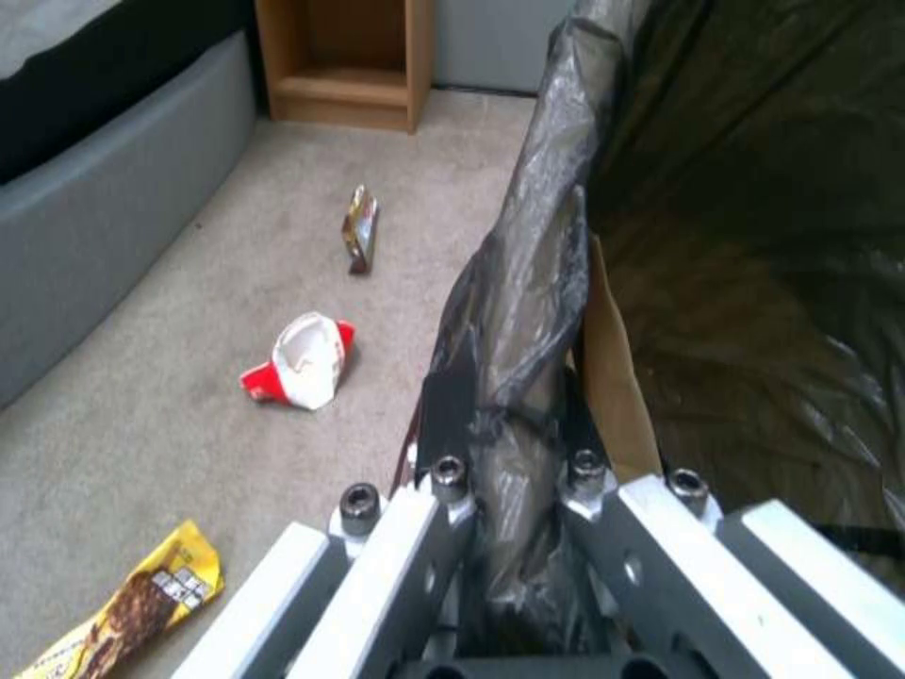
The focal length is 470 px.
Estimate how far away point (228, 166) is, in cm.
102.1
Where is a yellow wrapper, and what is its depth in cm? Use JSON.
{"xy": [132, 604], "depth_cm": 42.9}
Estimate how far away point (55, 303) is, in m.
0.64
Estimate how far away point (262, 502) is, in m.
0.55
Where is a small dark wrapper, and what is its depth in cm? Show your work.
Pixel: (362, 228)
Edges: (341, 227), (376, 232)
Size in pixels = sqrt((376 - 341)**2 + (232 - 227)**2) = 35 px
Actual size ~ 6.6 cm
Depth = focal length * actual size / size in pixels = 470 * 6.6 / 35 = 88.6 cm
